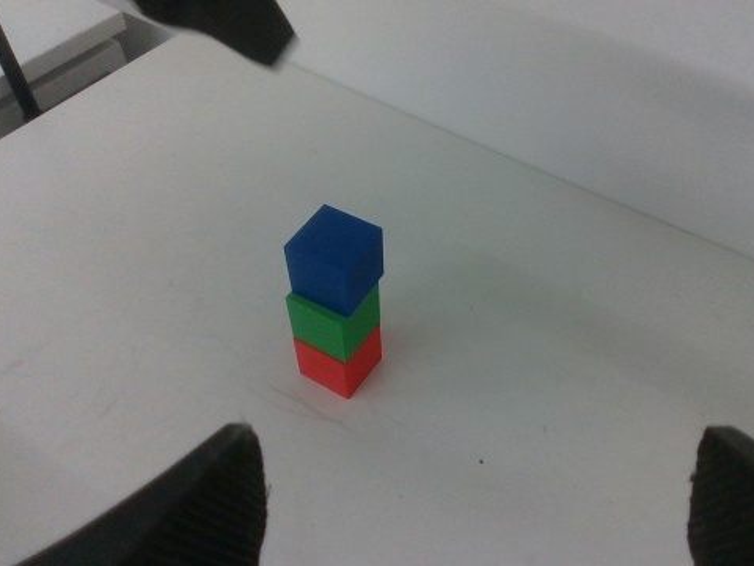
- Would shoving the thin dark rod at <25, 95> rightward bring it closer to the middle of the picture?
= yes
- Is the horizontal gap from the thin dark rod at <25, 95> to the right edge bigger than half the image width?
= yes
